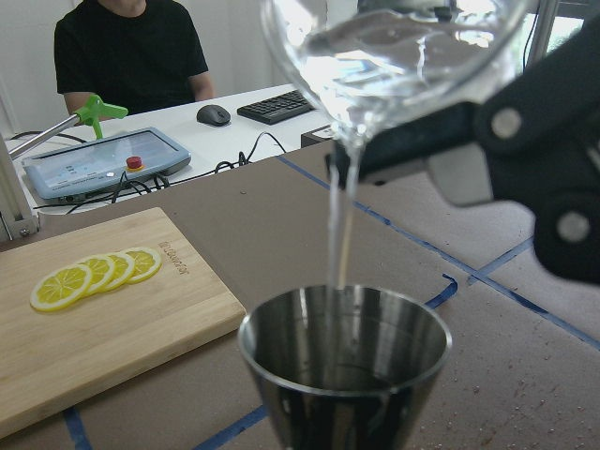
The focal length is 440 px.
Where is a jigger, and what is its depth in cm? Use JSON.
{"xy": [344, 363], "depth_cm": 18.9}
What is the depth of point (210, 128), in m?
1.15
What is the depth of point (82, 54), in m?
1.35
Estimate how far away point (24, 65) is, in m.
2.05
